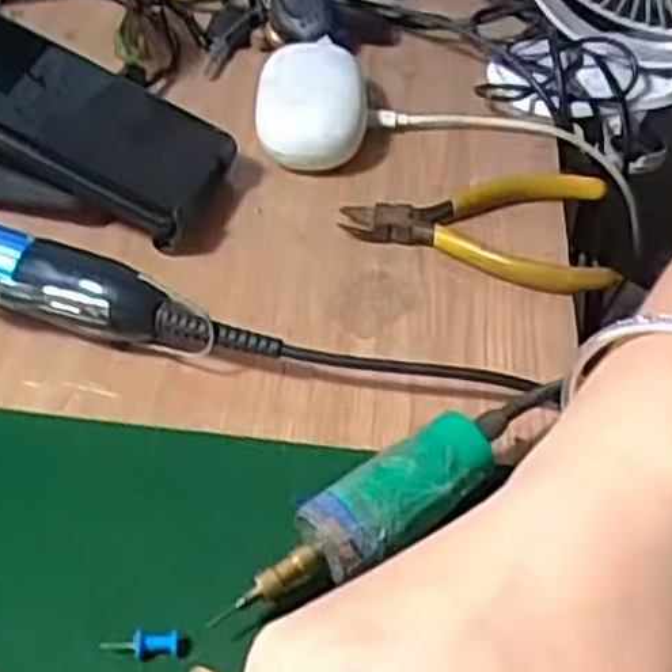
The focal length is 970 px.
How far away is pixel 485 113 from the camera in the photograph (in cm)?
51.5

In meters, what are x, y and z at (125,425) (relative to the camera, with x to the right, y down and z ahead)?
(-0.078, 0.033, 0.359)

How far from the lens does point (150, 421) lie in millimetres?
371

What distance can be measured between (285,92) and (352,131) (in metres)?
0.040

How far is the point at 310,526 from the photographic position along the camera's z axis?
30.4 cm

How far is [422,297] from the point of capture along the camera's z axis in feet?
1.362

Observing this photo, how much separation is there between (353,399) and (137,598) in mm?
110

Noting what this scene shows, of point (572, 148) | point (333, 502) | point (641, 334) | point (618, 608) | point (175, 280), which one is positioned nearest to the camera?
point (618, 608)

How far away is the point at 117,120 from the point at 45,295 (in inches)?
4.40

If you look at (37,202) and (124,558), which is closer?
(124,558)

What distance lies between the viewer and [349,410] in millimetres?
373

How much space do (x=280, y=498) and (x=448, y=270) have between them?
0.476 feet

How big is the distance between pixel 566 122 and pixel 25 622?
366mm

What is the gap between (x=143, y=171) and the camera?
0.432 meters

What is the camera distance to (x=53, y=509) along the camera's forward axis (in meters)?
0.333

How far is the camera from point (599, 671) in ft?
0.496

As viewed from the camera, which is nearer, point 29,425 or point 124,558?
point 124,558

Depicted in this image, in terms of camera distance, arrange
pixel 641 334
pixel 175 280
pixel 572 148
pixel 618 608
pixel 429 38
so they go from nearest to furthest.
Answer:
pixel 618 608, pixel 641 334, pixel 175 280, pixel 572 148, pixel 429 38

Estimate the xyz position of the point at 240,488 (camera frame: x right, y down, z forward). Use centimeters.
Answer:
(-3.3, 5.3, 34.2)

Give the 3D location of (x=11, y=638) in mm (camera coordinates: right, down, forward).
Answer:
(-98, 91, 299)

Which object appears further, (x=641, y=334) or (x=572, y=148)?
(x=572, y=148)

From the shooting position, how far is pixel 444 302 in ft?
1.359

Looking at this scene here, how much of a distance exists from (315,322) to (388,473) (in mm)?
111
